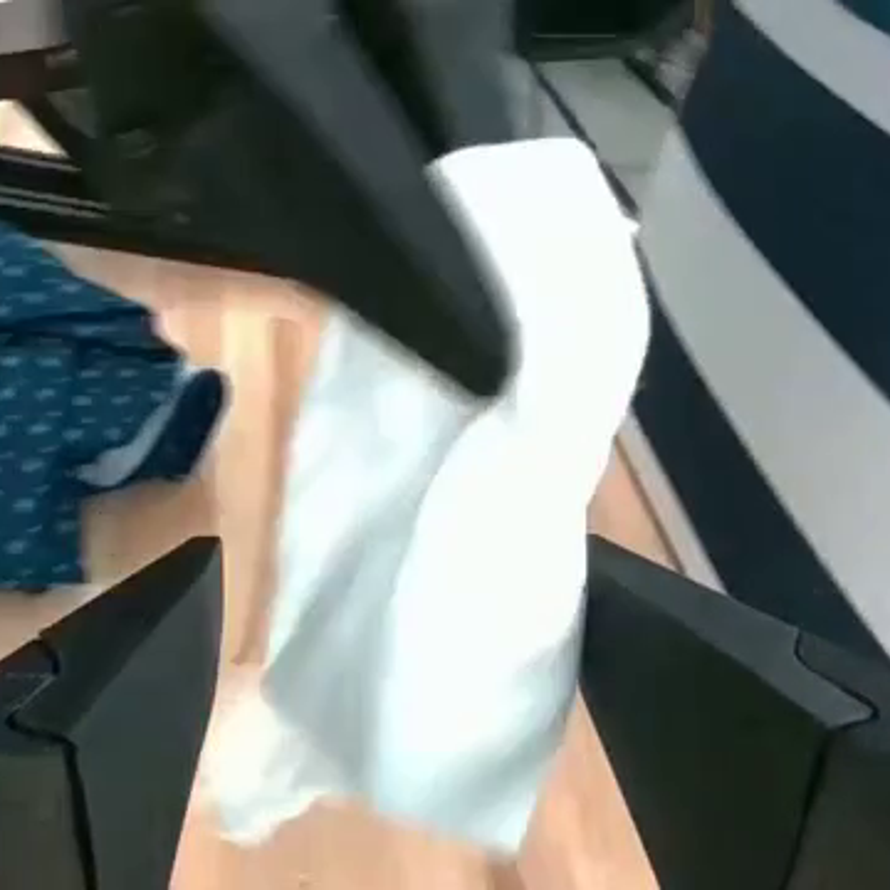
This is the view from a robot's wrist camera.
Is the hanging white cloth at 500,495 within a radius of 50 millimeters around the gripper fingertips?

Yes

